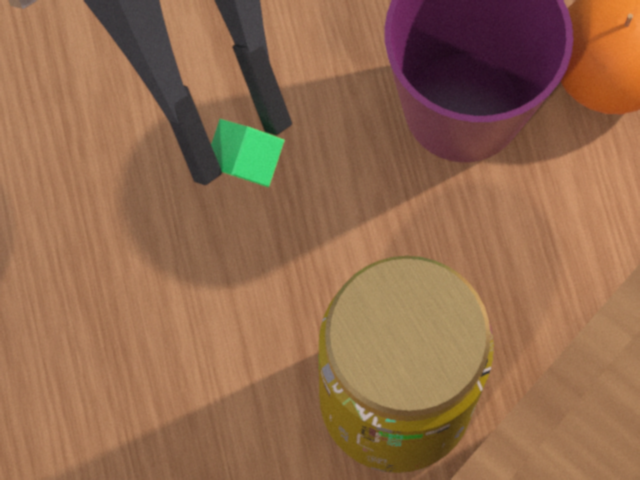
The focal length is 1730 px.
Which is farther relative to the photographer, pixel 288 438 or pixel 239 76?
pixel 239 76

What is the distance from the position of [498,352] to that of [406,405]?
14.9 cm

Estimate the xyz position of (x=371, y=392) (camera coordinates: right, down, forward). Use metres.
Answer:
(0.021, 0.062, 0.705)

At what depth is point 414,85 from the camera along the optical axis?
88.0 cm

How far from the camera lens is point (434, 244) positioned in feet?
2.82

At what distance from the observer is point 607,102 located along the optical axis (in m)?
0.84

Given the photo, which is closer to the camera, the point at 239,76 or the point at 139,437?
the point at 139,437

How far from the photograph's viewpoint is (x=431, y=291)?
71.8cm

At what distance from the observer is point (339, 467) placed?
0.83m

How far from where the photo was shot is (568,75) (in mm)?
845

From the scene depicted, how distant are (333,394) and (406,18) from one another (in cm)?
19.7

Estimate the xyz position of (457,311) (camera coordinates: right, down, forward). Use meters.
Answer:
(0.057, 0.030, 0.715)

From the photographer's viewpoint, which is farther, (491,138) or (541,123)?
(541,123)

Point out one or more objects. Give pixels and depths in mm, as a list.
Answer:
- block (246, 152): 650 mm

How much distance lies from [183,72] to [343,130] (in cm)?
8.8

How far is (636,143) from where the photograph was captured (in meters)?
0.87

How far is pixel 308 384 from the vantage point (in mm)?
838
